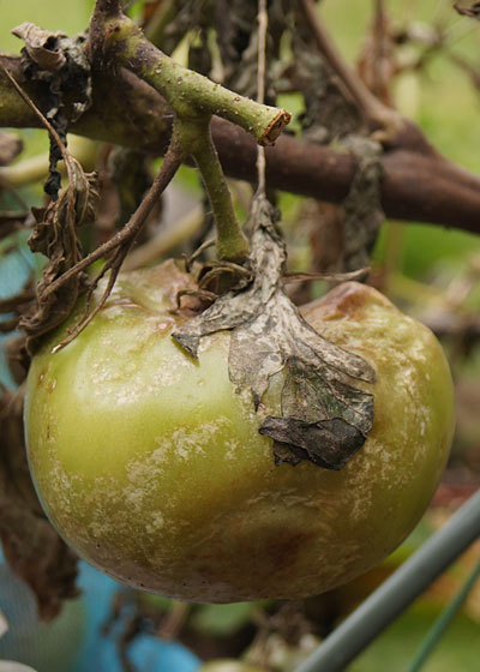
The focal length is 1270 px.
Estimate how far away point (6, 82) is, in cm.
26.0
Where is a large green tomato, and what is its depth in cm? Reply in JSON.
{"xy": [209, 454], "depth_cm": 23.9}
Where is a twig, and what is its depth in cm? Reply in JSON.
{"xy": [183, 81], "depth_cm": 23.9}
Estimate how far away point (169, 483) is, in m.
0.24
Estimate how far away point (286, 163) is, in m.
0.31
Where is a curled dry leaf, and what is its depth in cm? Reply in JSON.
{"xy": [288, 353], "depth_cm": 24.6}
